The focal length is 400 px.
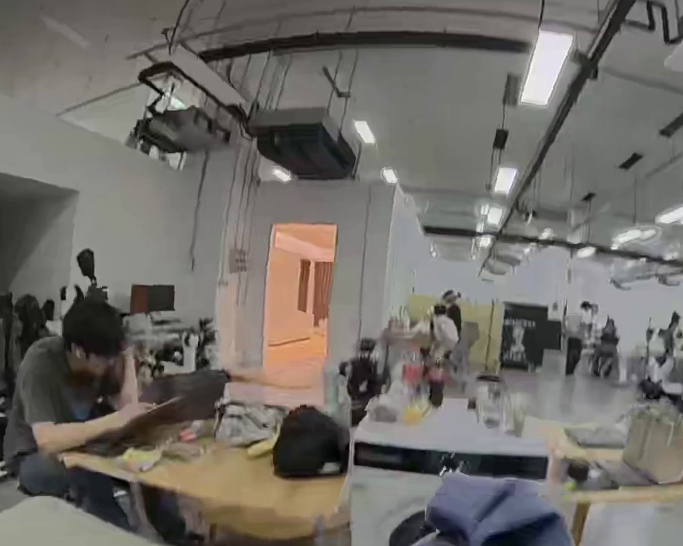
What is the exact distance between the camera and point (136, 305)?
5.04 m

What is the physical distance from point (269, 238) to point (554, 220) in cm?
537.9

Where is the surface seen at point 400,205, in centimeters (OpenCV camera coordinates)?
(94.7, -113.7, 669.9)

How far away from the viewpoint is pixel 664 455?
81.6cm

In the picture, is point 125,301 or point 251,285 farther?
point 251,285

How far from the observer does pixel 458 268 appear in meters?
7.24

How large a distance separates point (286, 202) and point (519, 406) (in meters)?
5.89

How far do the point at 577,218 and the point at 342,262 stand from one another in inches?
188.81

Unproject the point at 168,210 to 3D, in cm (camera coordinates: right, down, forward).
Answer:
(-263.3, -100.9, 588.9)

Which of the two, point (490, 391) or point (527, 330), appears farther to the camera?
point (527, 330)

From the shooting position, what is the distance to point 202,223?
6.21 metres

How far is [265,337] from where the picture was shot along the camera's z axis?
6481 mm

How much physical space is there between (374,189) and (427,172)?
1.98 m

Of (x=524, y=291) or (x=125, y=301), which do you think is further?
(x=524, y=291)

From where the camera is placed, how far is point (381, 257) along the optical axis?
244.89 inches

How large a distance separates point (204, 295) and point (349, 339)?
92.52 inches

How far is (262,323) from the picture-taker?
6.47 metres

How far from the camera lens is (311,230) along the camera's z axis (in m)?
6.56

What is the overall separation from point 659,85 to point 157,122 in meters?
7.32

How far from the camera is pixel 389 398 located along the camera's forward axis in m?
1.31

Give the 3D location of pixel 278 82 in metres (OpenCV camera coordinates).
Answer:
(-1.177, -3.081, 6.252)

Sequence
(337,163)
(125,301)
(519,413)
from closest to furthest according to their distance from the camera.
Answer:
(519,413), (125,301), (337,163)

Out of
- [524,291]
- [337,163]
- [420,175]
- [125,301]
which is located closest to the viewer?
[125,301]
